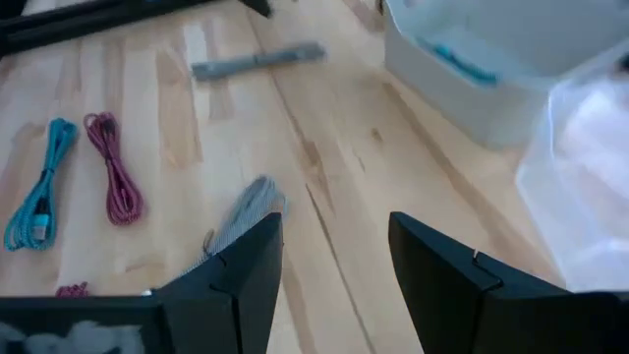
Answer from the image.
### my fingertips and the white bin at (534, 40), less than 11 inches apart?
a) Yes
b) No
b) No

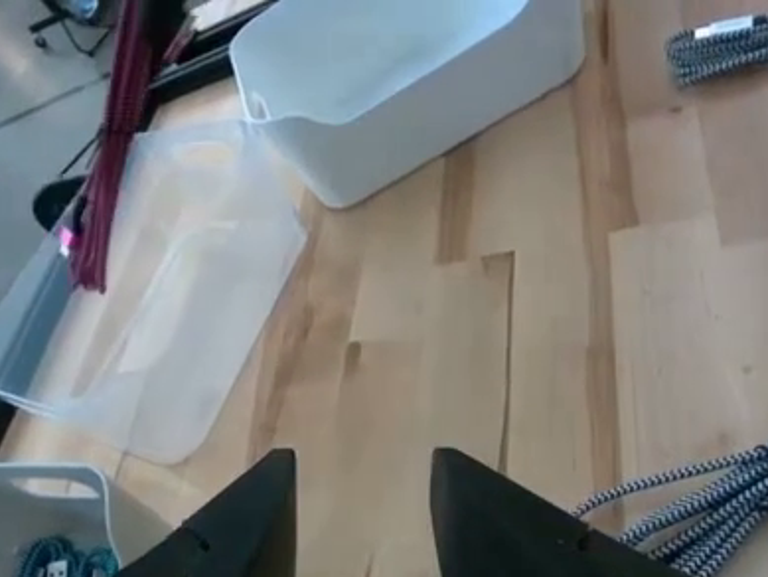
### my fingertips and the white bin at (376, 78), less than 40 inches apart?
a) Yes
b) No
a) Yes

